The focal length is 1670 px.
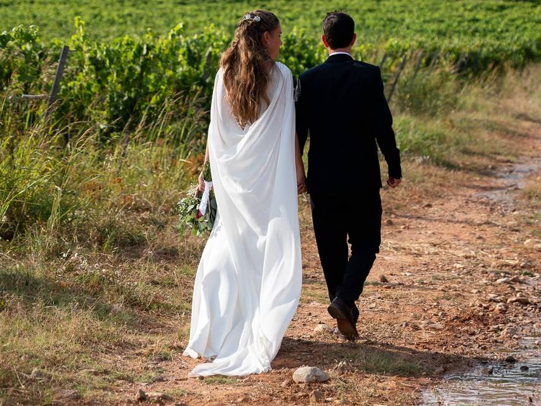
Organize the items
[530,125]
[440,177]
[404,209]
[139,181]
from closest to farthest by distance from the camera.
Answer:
[139,181] → [404,209] → [440,177] → [530,125]

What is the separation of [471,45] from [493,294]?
35.6m

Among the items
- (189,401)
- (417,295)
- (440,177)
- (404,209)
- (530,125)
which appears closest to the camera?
(189,401)

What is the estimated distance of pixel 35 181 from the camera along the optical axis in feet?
40.1

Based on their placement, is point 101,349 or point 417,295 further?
point 417,295

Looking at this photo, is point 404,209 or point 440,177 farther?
point 440,177

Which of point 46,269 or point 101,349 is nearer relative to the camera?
point 101,349

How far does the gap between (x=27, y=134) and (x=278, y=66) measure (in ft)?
17.6

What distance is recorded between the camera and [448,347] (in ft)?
32.0

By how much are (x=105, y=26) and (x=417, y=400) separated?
2796 inches

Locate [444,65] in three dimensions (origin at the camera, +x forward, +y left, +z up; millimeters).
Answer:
(35755, -3729, 2947)

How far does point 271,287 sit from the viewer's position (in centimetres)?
882

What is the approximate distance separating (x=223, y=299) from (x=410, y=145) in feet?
48.6

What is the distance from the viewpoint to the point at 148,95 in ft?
60.6

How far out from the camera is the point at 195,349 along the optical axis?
8855 millimetres

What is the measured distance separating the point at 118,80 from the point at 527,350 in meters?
8.99

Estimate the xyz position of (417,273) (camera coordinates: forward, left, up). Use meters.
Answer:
(13.36, -1.17, -0.57)

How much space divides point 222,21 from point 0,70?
6135cm

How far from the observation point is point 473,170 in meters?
23.4

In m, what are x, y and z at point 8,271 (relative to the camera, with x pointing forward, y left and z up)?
(10.58, 1.66, -0.44)

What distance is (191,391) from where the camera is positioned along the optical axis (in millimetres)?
8026

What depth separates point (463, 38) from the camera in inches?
2369

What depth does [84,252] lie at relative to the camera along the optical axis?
11.9 metres
